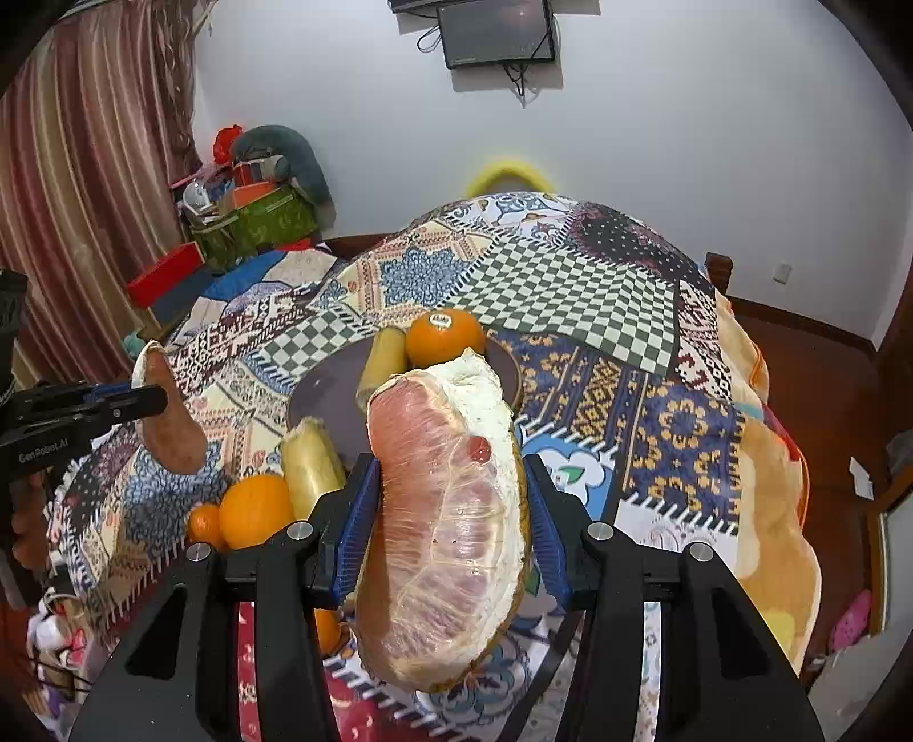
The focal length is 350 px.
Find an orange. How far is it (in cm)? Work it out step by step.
Location: (439, 336)
Edge pixels: (405, 345), (481, 327)
Size in pixels = sqrt((481 - 405)^2 + (345 - 327)^2) = 78 px
True size ≈ 6.4 cm
Distance = focal length * true size / size in pixels = 350 * 6.4 / 78 = 28.7 cm
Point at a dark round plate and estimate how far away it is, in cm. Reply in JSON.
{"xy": [324, 392], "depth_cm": 29.9}
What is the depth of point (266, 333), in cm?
38.3
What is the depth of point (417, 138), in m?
1.20
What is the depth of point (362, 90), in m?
1.08
